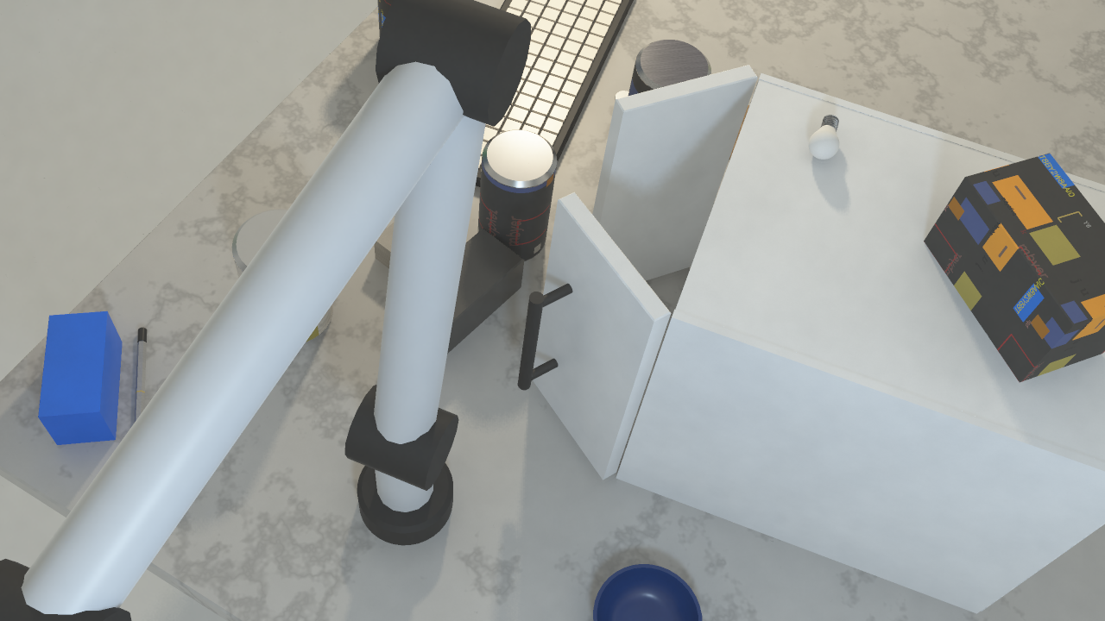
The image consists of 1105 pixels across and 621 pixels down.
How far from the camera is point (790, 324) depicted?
0.720 metres

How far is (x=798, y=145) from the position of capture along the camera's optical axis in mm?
805

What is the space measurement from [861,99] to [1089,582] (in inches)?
21.67

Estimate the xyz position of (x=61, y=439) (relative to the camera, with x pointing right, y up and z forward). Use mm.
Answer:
(-402, -106, 897)

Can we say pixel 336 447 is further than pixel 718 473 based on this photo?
Yes

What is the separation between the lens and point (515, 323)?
100.7 cm

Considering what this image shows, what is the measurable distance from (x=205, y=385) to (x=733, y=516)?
521 mm

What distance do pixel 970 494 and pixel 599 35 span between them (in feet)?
2.153

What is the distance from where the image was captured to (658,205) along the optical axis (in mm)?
937

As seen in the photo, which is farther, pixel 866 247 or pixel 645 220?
pixel 645 220

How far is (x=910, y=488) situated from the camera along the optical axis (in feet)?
2.557

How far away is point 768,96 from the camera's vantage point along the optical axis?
82.9 centimetres

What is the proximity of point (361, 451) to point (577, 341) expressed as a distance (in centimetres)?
18.4

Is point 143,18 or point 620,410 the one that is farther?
point 143,18

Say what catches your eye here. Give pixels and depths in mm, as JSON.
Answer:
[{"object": "block", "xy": [81, 378], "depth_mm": 881}, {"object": "box", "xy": [1027, 263], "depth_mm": 673}]

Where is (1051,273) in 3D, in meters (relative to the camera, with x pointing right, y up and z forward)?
(0.305, 0.022, 0.669)

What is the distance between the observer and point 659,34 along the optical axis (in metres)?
1.227

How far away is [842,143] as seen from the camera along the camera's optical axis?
810 millimetres
